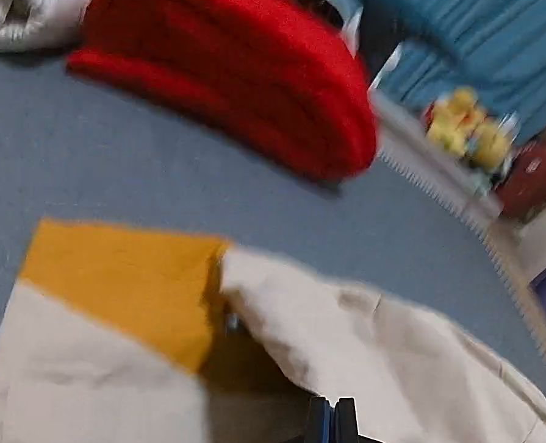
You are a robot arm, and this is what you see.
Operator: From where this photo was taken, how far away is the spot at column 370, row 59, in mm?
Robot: roughly 782 mm
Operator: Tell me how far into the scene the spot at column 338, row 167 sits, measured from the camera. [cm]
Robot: roughly 71.8 cm
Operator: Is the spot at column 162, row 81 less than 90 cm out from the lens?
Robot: yes
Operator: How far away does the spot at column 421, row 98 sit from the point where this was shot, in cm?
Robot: roughly 162.4 cm
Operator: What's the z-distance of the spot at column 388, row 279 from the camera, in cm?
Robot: roughly 66.5 cm
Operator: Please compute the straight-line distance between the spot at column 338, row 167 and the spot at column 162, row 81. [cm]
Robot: roughly 36.7 cm
